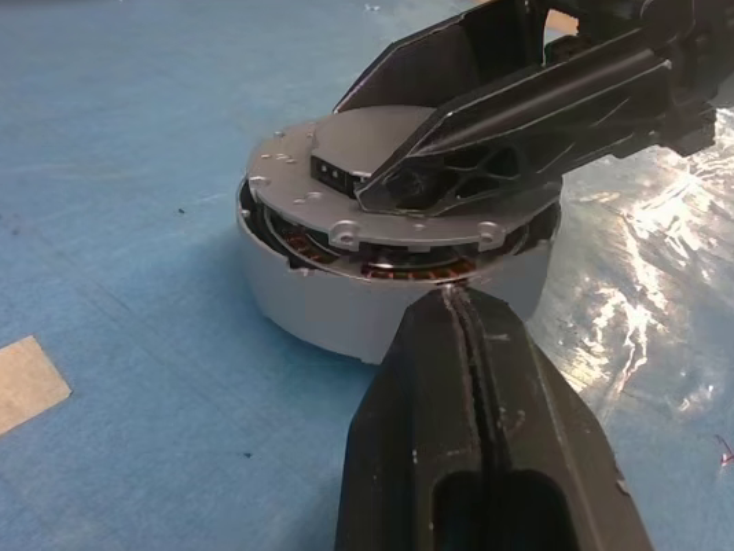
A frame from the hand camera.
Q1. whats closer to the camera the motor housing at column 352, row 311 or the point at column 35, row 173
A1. the motor housing at column 352, row 311

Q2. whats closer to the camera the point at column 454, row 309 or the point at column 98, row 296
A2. the point at column 454, row 309

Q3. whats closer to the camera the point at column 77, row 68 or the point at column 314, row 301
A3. the point at column 314, row 301

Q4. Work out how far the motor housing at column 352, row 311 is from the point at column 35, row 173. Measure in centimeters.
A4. 14.4 cm

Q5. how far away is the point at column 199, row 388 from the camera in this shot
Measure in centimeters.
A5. 13.8 cm

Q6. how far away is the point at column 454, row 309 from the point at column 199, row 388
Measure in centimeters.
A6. 7.9 cm

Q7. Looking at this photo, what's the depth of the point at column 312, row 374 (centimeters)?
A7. 14.6 cm

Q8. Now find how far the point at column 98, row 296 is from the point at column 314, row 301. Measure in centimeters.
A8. 6.9 cm

